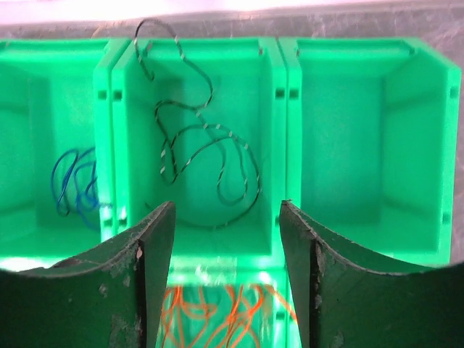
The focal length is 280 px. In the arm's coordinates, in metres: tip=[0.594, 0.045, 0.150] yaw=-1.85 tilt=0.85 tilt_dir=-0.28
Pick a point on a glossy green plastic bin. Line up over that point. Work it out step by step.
Glossy green plastic bin: at (373, 105)
Going straight down, the gripper lands at: (226, 189)
Offset right in the picture ≈ 0.141 m
Offset up in the picture ≈ 0.080 m
Picture right, in the arm's axes = (cos(yaw), sin(yaw)) = (cos(-1.85), sin(-1.85)) = (-0.276, -0.961)
Picture up, in the arm's axes = (-sin(yaw), cos(yaw)) = (0.961, -0.276)
Move = offset right × picture right + offset up × picture up = 0.141 × (-0.276, -0.961) + 0.080 × (0.961, -0.276) = (0.038, -0.158) m
Goal = tip + move = (0.594, 0.045) + (0.038, -0.158) = (0.632, -0.113) m
Length of the move = √(0.038² + (-0.158)²) = 0.163 m
Lined up to begin with (within 0.02 m)? 0.163 ≥ 0.02, so no
